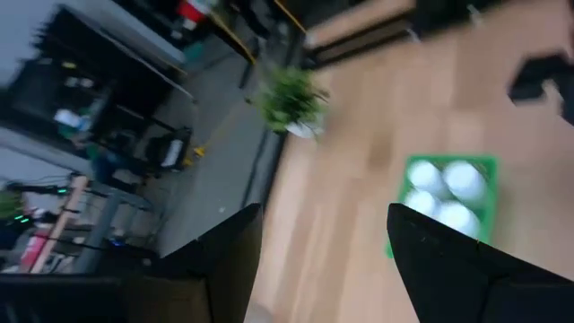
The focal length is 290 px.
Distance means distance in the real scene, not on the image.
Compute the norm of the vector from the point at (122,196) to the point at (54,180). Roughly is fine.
Around 0.7m.
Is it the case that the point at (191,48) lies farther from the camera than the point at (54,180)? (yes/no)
Yes.
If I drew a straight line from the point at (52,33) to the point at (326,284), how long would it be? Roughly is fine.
Around 4.6m.
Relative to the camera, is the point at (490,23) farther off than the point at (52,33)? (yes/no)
No.
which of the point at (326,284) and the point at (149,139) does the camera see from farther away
The point at (149,139).
